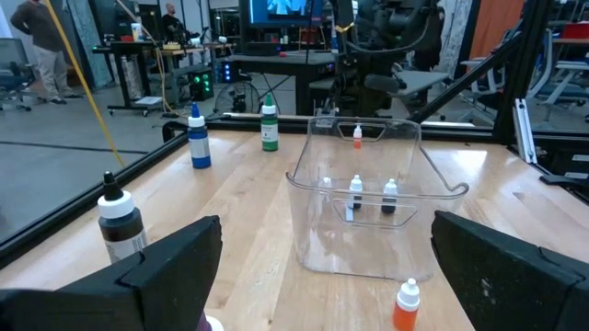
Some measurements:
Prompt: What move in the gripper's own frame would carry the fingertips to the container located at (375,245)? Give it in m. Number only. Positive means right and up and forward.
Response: [0.061, -0.104, 0.137]

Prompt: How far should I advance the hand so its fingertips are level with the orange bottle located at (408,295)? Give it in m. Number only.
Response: 0.089

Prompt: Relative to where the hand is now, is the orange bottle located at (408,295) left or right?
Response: right

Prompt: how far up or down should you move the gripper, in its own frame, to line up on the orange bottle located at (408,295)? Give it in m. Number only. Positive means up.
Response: -0.119

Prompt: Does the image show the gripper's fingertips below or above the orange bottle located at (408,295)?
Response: above

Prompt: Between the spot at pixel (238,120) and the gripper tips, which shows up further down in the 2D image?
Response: the gripper tips

